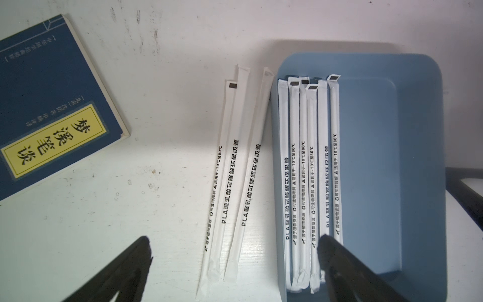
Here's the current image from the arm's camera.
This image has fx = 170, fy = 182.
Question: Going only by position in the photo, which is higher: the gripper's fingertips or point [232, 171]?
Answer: Point [232, 171] is higher in the photo.

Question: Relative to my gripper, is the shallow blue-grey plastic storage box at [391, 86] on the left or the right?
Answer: For the shallow blue-grey plastic storage box at [391, 86], it's right.

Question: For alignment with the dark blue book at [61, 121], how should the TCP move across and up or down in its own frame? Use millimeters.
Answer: The sideways and vertical offset from the gripper's axis to the dark blue book at [61, 121] is 177 millimeters left and 35 millimeters up.

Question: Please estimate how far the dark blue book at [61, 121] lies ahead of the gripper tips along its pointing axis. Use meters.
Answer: 0.099 meters or so.

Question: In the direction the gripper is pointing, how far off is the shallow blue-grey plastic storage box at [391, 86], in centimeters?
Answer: The shallow blue-grey plastic storage box at [391, 86] is 16.6 centimeters ahead.

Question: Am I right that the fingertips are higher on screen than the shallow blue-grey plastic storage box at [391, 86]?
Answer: No.

